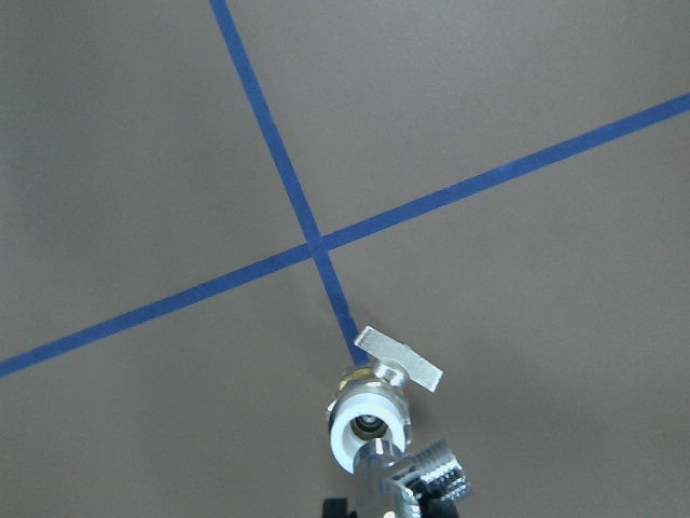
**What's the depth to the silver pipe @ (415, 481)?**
It's 0.168 m away.

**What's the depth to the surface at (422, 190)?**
It's 0.309 m away.

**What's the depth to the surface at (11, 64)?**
It's 0.332 m away.

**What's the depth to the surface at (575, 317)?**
It's 0.302 m away.

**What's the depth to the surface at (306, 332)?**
It's 0.318 m away.

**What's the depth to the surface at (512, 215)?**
It's 0.305 m away.

